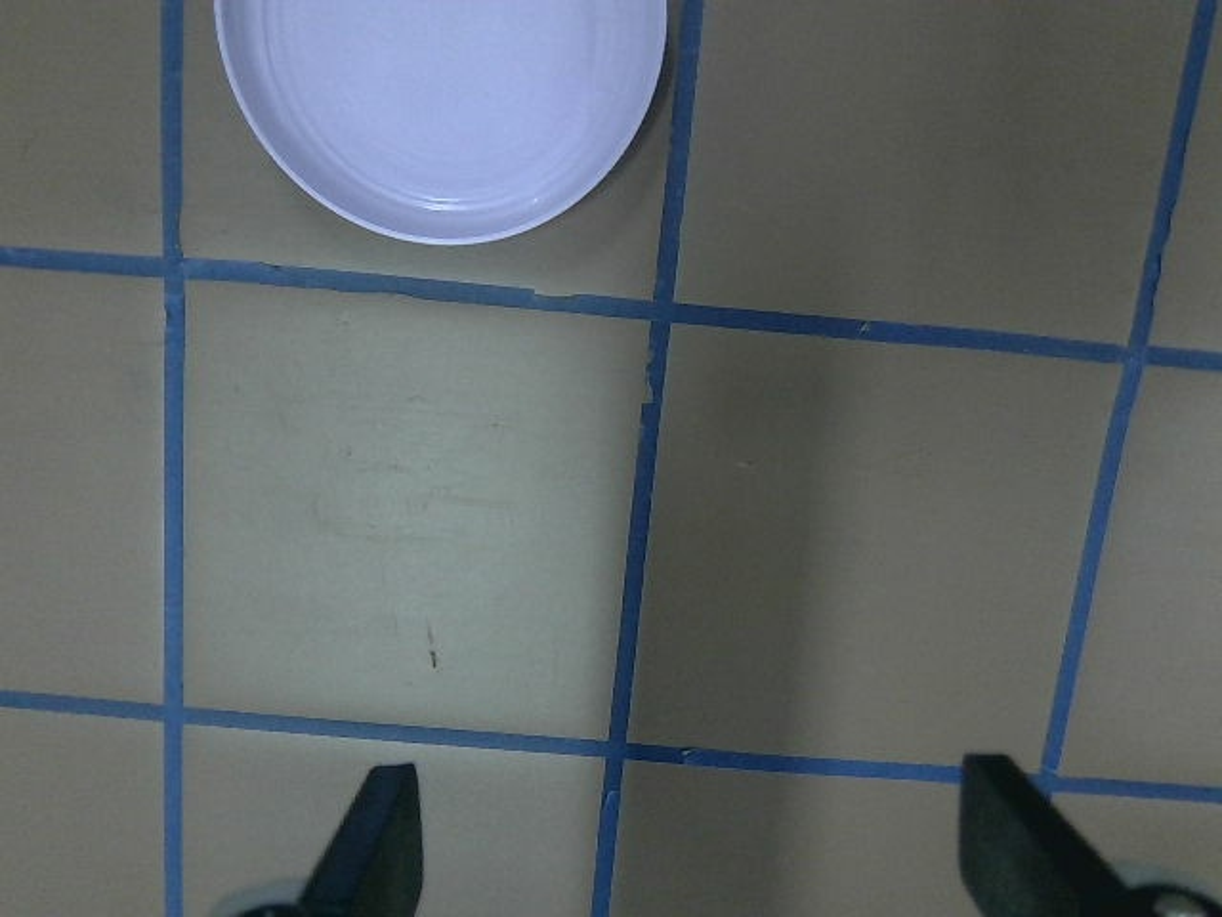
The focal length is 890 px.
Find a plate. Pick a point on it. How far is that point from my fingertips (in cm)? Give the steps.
Where the fingertips would meet: at (684, 779), depth ≈ 16.0 cm
Plate: at (447, 123), depth ≈ 42.1 cm
Forward = object depth - fingertip depth = 42.1 - 16.0 = 26.1 cm
Right of the fingertips ≈ -9.2 cm
Down from the fingertips ≈ -21.9 cm
Total distance = √(forward² + right² + down²) = √(26.1² + (-9.2)² + (-21.9)²) = 35.3 cm
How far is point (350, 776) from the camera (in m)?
0.492
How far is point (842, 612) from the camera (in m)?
0.476
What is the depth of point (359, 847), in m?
0.121
